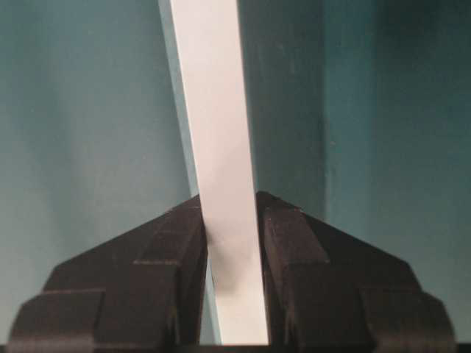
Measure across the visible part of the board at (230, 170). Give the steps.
Physical size ≈ 1.4 cm
Edges: (196, 174), (252, 168)
Apparent size = √((252 − 196)² + (174 − 168)²) = 56 px
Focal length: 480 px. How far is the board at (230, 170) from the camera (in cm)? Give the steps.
Depth = focal length × physical size / apparent size = 480 × 1.4 / 56 = 12.0 cm
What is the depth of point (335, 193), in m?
0.23
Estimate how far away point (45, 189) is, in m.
0.23
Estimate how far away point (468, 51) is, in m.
0.19
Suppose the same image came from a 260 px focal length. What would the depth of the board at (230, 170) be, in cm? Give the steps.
Depth = focal length × physical size / apparent size = 260 × 1.4 / 56 = 6.5 cm
